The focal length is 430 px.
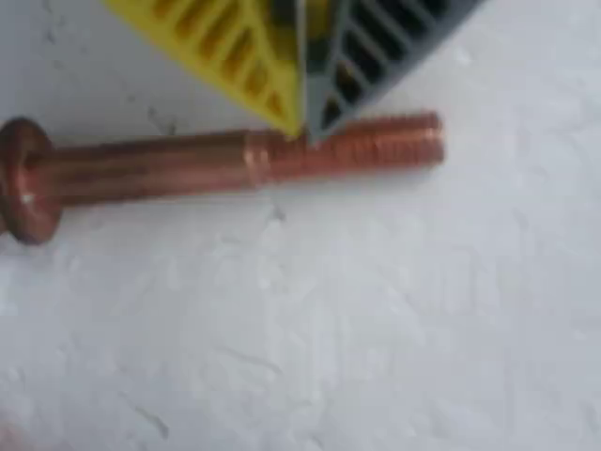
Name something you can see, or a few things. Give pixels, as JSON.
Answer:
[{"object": "lone bolt", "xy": [226, 164]}]

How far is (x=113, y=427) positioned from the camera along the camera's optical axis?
14.5 cm

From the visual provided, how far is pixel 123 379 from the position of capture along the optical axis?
148 millimetres

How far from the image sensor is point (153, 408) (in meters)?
0.147

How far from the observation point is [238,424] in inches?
5.78

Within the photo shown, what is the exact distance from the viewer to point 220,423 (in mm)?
147

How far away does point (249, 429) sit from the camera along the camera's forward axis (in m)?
0.147

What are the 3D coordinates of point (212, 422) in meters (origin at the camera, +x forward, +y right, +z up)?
(0.147, -0.027, -0.069)

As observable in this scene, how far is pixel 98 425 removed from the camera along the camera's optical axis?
0.475 feet

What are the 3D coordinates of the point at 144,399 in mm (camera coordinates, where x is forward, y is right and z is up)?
(147, -50, -62)

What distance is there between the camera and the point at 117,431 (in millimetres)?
145
